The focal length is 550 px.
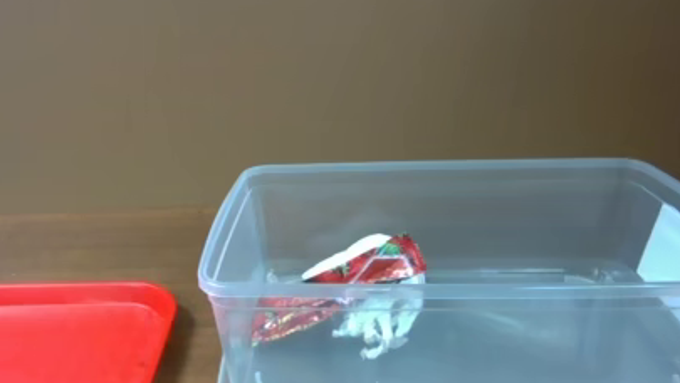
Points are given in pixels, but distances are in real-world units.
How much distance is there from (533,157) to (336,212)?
0.928 feet

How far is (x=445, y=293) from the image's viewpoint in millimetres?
280

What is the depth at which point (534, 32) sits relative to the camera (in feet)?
1.888

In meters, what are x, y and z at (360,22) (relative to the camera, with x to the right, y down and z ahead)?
(0.019, -0.171, 0.564)

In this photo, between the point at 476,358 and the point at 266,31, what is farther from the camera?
the point at 266,31

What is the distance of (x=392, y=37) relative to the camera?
0.571m

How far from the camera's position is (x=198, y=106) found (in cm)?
58.9

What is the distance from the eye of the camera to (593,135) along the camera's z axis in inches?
24.46

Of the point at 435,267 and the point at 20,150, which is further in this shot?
the point at 20,150

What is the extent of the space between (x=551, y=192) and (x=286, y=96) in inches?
11.27

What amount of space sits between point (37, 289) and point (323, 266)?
244 mm

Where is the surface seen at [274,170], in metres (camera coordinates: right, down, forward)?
(-0.053, -0.016, 0.436)

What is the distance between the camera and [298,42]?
569mm

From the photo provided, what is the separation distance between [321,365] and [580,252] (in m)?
0.245

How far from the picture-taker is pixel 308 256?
485mm

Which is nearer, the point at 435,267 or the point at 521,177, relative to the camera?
the point at 521,177

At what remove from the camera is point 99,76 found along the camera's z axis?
572mm

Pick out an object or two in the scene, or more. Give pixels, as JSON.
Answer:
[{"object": "clear tub", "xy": [491, 304]}]
